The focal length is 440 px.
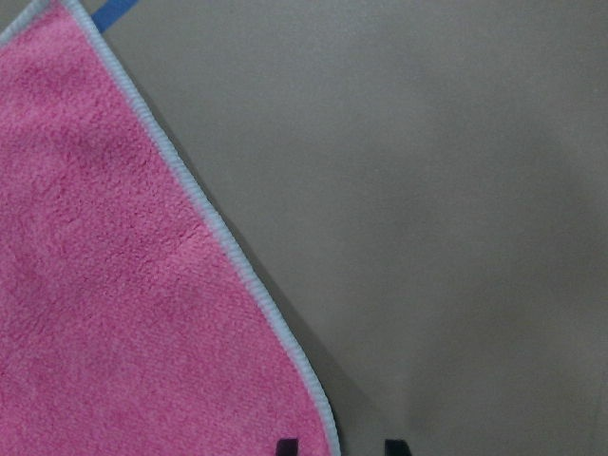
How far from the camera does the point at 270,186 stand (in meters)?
0.177

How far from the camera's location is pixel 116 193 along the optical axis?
0.628 feet

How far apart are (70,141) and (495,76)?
17.7 cm

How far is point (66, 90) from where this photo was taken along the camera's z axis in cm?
19.7

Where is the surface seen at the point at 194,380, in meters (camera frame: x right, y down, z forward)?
(-0.046, 0.064, 0.183)

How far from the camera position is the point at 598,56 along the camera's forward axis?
0.498 ft

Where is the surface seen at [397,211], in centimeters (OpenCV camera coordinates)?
(3.5, -0.6, 16.7)

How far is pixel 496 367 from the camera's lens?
0.159 m

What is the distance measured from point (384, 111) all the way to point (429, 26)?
3.5 cm

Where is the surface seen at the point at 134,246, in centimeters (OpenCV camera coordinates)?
(-7.3, 0.9, 18.9)

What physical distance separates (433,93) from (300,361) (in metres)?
0.115

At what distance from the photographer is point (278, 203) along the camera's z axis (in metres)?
0.176

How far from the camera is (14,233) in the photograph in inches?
7.94

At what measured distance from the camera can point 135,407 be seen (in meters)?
0.188

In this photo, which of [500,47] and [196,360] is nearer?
[500,47]

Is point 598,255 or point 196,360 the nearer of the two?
point 598,255

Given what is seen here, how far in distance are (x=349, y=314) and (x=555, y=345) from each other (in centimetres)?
7.4

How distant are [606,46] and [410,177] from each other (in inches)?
3.14

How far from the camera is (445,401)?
0.535 ft

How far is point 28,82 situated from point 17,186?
48mm
